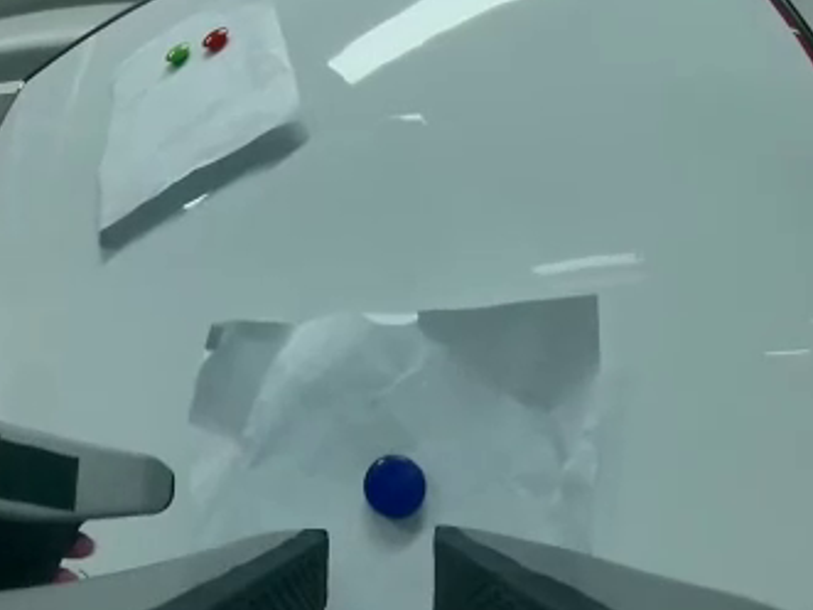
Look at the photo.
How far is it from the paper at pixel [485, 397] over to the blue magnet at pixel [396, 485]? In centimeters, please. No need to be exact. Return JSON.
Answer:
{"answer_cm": 6}
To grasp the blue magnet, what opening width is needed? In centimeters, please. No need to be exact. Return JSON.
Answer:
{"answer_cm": 3}
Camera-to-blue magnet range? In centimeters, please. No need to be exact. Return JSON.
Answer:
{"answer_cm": 17}
